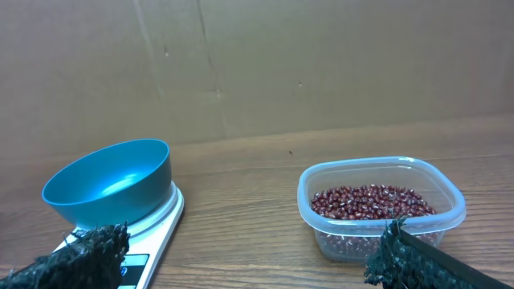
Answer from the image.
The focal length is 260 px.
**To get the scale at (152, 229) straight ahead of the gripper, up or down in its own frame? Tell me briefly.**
You'd move down.

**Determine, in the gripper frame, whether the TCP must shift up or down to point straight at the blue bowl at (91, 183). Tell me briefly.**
It's down.

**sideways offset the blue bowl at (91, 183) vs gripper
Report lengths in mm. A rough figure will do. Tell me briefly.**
261mm to the left, approximately.

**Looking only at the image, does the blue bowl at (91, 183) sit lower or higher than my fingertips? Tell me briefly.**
In the image, the blue bowl at (91, 183) appears higher than the fingertips.

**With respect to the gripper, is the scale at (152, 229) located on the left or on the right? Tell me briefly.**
Left, no doubt.

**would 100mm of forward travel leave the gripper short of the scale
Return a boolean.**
true

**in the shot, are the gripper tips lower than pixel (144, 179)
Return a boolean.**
True.

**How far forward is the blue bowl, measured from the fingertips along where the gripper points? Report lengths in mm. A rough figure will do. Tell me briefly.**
The blue bowl: 275mm.

